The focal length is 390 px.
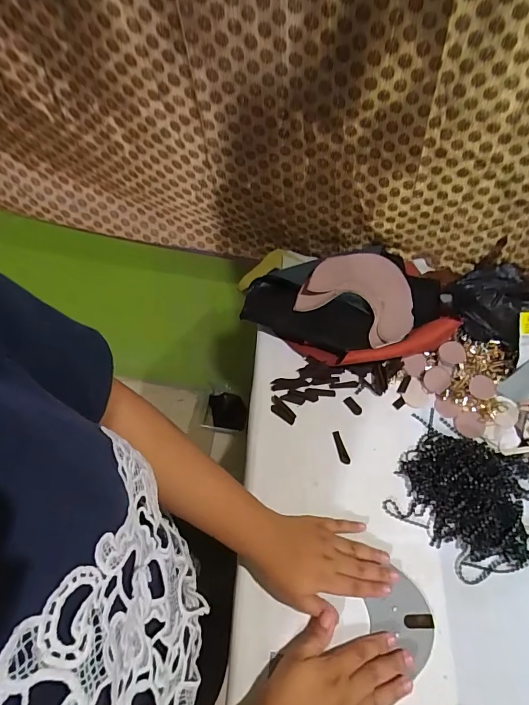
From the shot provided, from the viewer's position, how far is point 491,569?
0.43 metres

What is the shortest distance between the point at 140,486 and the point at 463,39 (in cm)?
53.5

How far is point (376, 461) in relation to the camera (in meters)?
0.49

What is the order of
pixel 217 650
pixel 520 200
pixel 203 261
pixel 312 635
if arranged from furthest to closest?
pixel 203 261 → pixel 217 650 → pixel 520 200 → pixel 312 635

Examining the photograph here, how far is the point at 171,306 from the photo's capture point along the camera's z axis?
3.348ft

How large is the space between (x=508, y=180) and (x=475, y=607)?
21.14 inches

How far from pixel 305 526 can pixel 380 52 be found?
1.739ft

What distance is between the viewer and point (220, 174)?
614 mm

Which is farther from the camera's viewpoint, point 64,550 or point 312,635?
point 312,635

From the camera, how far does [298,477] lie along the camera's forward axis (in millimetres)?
473

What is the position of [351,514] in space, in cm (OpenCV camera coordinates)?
(10.1, 18.8, 45.5)

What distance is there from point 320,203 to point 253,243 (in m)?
0.17

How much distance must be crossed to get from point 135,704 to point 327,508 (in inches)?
11.16

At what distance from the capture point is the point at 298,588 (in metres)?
0.39

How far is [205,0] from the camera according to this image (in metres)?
0.43

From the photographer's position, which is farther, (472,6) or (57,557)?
(472,6)

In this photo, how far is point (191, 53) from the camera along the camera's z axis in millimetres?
492

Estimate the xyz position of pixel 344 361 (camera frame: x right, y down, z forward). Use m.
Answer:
(0.108, 0.013, 0.529)

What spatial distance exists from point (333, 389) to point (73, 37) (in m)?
0.57

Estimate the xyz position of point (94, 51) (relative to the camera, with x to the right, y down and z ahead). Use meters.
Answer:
(-0.220, -0.389, 0.508)

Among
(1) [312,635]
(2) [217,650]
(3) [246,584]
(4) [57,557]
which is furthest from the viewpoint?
(2) [217,650]

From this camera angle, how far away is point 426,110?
0.48m

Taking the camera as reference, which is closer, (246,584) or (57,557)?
(57,557)
